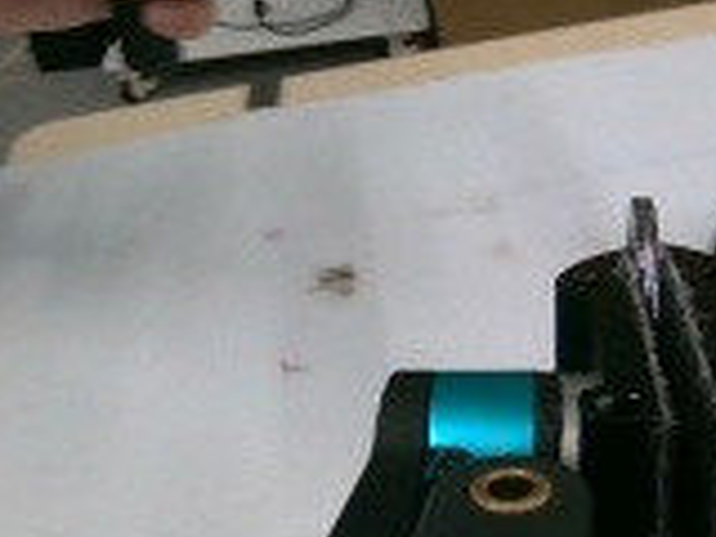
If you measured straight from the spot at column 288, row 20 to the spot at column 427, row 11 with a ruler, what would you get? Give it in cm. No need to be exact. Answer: approx. 32 centimeters
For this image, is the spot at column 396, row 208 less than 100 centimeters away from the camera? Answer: yes
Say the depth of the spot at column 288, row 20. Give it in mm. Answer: approx. 2175 millimeters
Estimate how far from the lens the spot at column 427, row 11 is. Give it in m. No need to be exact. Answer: approx. 2.04 meters
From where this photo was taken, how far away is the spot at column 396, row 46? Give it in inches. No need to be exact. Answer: approx. 80 inches
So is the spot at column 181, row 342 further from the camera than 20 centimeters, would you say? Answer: yes
